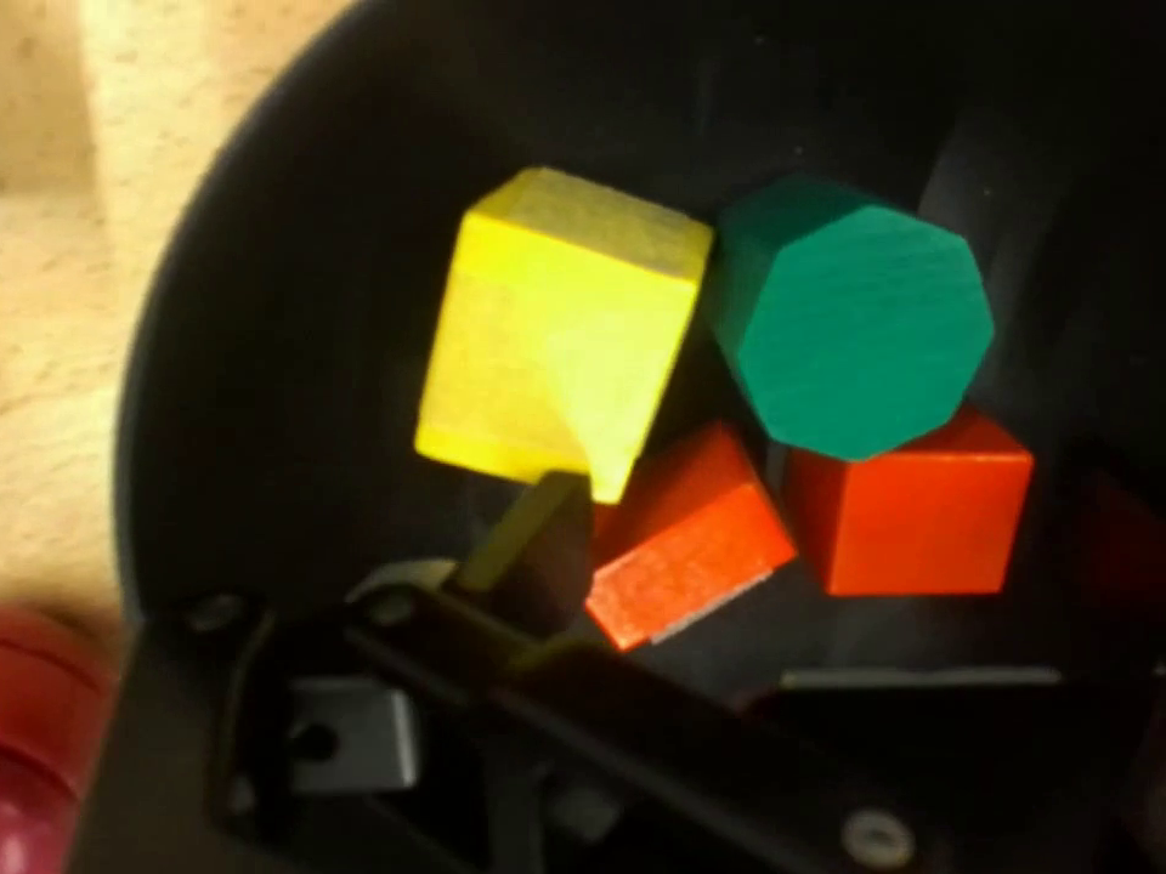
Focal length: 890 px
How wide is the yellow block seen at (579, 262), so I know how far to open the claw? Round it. 3 cm.
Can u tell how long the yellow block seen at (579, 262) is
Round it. 5 cm.
